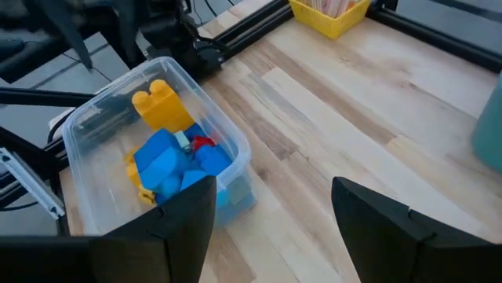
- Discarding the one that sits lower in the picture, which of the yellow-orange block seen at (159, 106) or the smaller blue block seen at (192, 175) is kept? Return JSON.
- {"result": "the yellow-orange block"}
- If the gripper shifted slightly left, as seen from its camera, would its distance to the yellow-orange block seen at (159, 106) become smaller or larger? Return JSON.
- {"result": "smaller"}
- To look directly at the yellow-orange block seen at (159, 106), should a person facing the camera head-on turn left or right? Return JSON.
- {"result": "right"}
